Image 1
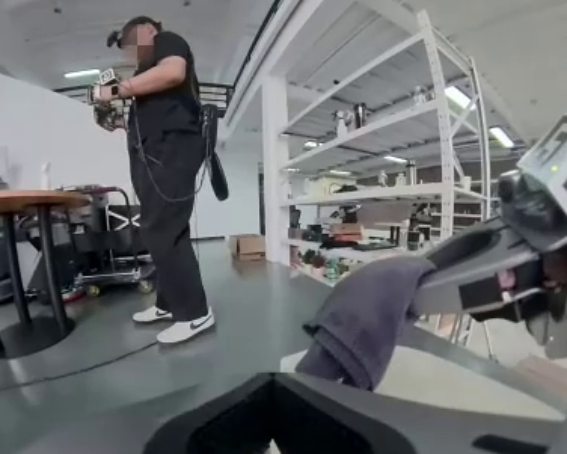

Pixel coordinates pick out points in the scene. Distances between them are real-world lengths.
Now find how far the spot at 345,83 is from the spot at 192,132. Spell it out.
One hundred twenty-two centimetres.

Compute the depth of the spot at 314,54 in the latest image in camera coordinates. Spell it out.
Two hundred fifty-seven centimetres.

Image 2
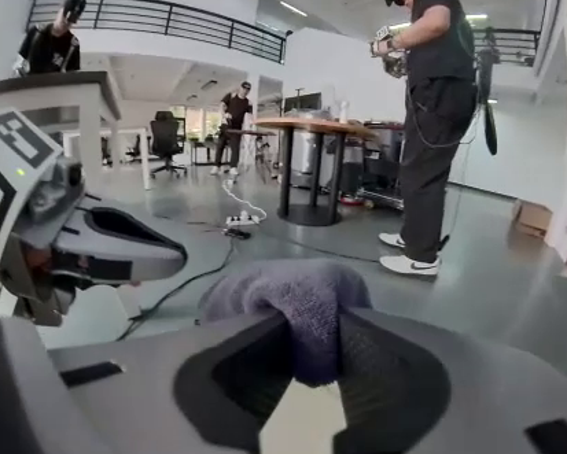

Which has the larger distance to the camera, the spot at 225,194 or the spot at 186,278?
The spot at 225,194.

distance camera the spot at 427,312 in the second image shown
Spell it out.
Seventy-one centimetres.

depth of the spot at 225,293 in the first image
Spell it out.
One hundred sixty-four centimetres.

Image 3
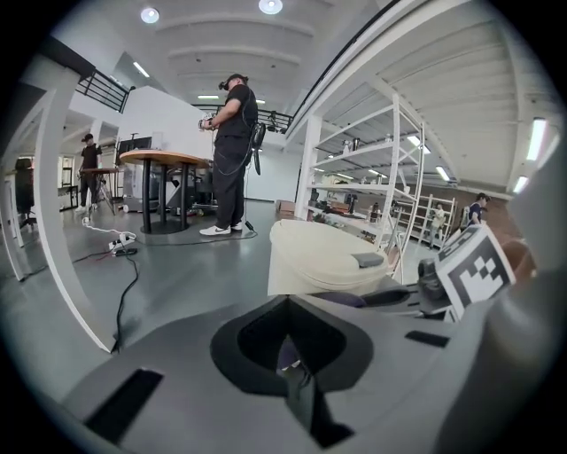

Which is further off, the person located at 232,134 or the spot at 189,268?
The person located at 232,134.

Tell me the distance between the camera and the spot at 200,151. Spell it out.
Two hundred eighty-three centimetres.

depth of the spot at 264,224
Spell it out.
One hundred ninety-six centimetres.

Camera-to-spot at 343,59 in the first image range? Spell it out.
Two hundred sixty-three centimetres.

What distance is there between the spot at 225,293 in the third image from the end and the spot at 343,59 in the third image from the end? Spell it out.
Three hundred ten centimetres.

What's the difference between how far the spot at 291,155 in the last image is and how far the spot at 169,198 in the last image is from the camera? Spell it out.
Four hundred seventeen centimetres.

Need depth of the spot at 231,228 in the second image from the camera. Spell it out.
One hundred forty-two centimetres.

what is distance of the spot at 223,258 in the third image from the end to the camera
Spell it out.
Three hundred ten centimetres.

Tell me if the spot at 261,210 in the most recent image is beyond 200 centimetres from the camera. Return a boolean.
True

